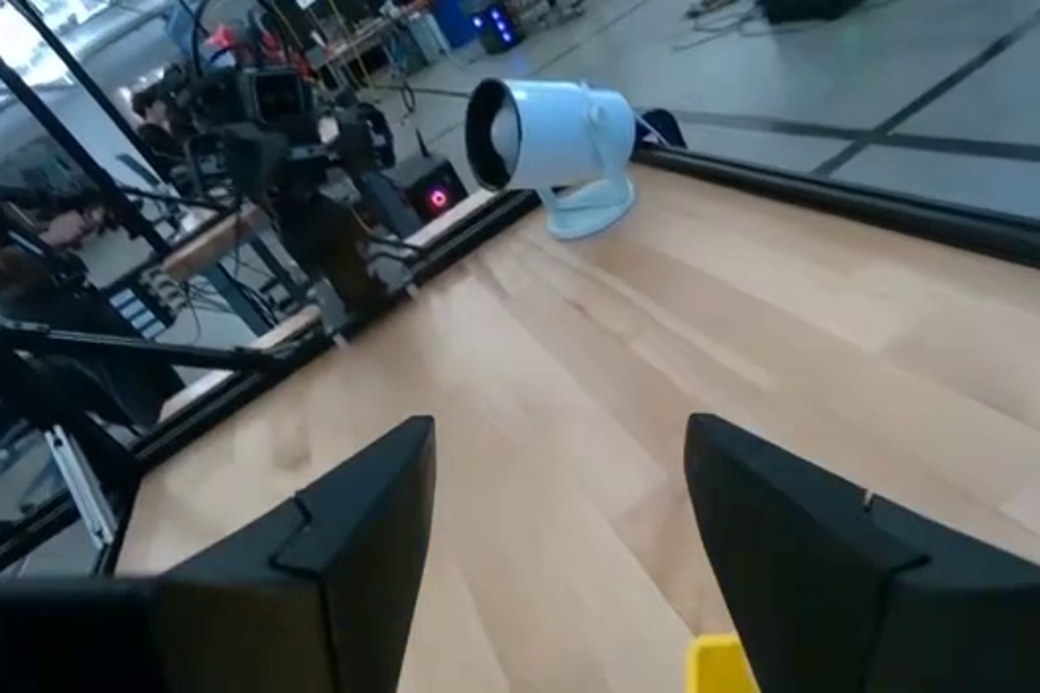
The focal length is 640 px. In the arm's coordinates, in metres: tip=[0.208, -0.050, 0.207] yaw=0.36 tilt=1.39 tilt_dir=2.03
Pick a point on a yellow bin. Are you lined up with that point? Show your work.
Yellow bin: at (717, 656)
Where the gripper would land, going straight down: below the picture
Offset right in the picture ≈ -0.013 m
Offset up in the picture ≈ 0.056 m
Picture right, in the arm's axes = (cos(yaw), sin(yaw)) = (cos(0.36), sin(0.36)) = (0.936, 0.352)
Picture up, in the arm's axes = (-sin(yaw), cos(yaw)) = (-0.352, 0.936)
Move = offset right × picture right + offset up × picture up = -0.013 × (0.936, 0.352) + 0.056 × (-0.352, 0.936) = (-0.032, 0.048) m
Goal = tip + move = (0.208, -0.050) + (-0.032, 0.048) = (0.176, -0.002) m
Length of the move = √((-0.032)² + 0.048²) = 0.058 m
Lined up (within 0.02 m)? 0.058 ≥ 0.02, so no
